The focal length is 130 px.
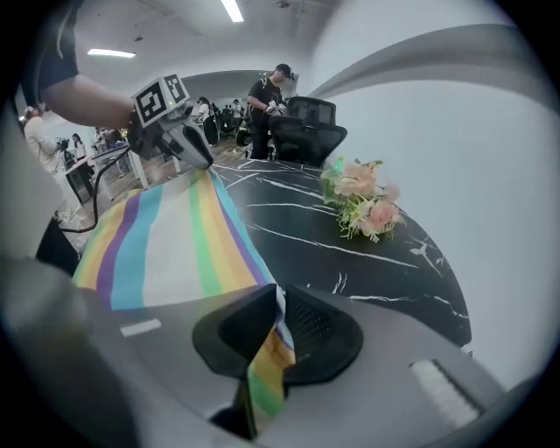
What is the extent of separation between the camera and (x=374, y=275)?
0.157 meters

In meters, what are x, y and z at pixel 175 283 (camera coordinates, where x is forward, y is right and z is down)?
(0.114, -0.120, 0.070)

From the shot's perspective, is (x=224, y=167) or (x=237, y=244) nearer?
(x=237, y=244)

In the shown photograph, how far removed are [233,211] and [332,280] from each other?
183mm

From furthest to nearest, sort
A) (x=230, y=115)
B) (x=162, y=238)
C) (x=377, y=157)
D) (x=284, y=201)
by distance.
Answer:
(x=230, y=115), (x=377, y=157), (x=284, y=201), (x=162, y=238)

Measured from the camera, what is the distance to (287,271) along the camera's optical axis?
0.153m

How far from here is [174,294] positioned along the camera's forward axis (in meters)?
0.105

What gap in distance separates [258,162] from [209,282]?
1.371ft

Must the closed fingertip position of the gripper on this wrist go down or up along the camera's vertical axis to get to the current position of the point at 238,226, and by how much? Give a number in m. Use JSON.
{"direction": "up", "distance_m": 0.044}

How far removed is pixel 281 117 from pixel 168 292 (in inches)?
36.20

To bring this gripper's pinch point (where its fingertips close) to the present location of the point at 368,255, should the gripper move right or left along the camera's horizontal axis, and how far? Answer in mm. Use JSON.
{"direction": "right", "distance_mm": 142}

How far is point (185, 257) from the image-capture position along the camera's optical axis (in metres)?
0.137

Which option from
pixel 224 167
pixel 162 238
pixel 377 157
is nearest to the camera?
pixel 162 238

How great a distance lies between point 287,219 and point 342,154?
1.337m

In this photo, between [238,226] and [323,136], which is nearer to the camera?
[238,226]

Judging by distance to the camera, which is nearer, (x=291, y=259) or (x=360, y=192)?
(x=291, y=259)

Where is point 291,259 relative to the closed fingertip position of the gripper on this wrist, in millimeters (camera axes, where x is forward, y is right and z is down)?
(60, 18, -2)

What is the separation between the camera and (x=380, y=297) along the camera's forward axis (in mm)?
132

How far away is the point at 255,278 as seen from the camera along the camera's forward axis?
13.2 centimetres

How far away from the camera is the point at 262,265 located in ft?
0.486

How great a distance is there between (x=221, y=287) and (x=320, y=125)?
0.907 metres

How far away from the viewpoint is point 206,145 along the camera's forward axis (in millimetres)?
244

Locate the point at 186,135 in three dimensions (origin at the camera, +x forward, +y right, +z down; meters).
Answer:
(0.203, -0.195, -0.171)

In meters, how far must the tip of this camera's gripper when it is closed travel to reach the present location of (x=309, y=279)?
0.059

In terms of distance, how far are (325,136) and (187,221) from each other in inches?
35.92

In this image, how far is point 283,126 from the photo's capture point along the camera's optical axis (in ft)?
2.430

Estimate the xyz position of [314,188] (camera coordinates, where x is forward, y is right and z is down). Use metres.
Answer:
(0.328, 0.079, -0.081)
